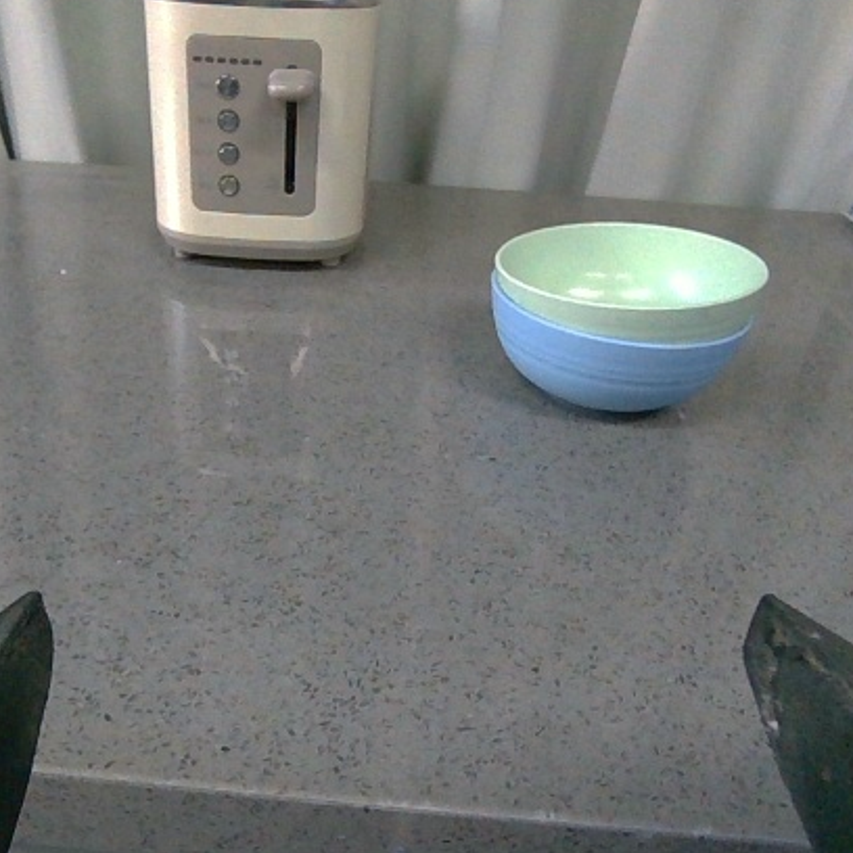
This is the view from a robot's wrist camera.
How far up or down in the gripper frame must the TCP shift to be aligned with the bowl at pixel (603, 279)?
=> Go 0.08 meters down.
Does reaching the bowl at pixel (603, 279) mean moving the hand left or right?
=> Right.
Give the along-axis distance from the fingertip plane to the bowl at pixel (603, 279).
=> Looks like 0.38 meters.
